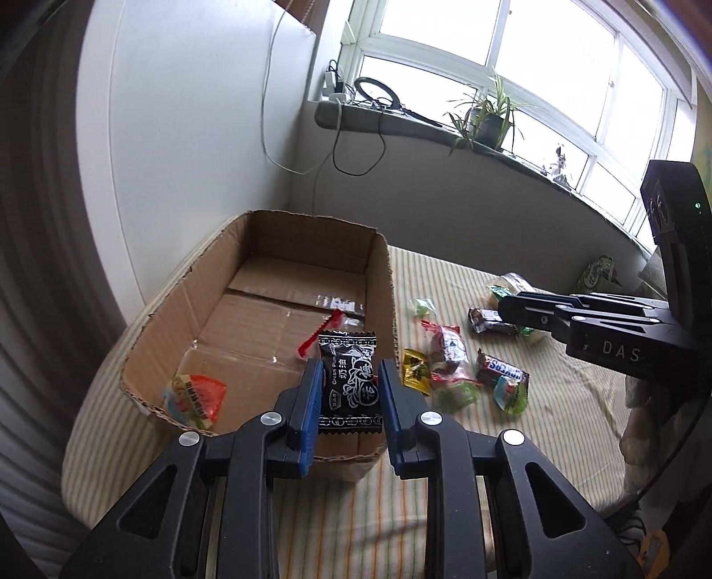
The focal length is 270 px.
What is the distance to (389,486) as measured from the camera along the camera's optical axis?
0.159 m

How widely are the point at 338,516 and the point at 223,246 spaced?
0.261 meters

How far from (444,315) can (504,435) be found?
0.881ft

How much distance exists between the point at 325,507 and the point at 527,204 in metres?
0.896

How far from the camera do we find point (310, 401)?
8.7cm

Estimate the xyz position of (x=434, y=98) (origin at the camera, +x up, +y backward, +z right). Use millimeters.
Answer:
(1042, -1129, 450)

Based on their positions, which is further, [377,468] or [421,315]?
[421,315]

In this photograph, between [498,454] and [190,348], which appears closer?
[498,454]

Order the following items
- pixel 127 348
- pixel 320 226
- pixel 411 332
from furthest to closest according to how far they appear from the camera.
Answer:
pixel 320 226 > pixel 411 332 > pixel 127 348

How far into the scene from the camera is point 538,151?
1.182 metres

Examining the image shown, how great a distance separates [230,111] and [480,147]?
25.18 inches

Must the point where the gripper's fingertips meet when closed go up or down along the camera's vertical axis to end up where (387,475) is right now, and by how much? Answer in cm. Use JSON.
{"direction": "down", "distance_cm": 9.6}

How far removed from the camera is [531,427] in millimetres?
211

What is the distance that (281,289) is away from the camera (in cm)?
29.2

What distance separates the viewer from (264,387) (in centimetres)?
20.0

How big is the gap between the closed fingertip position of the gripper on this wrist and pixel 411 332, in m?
0.174

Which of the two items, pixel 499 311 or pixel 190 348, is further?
pixel 190 348

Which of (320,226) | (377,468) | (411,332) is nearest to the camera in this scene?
(377,468)

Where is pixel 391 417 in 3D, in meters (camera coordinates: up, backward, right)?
(-0.039, -0.081, 0.013)

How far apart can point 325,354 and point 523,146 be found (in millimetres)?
1723

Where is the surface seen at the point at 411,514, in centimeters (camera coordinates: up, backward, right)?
(-15.3, -14.2, 4.3)

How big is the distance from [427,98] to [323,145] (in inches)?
36.18

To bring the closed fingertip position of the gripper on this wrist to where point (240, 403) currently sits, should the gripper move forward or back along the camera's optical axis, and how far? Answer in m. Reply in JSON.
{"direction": "forward", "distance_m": 0.053}

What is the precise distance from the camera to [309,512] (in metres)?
0.135

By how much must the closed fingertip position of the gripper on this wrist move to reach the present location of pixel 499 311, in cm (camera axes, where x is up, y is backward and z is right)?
(2.5, -2.4, 9.4)

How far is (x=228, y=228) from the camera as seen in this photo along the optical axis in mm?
267

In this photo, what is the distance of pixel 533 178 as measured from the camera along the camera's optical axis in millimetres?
638
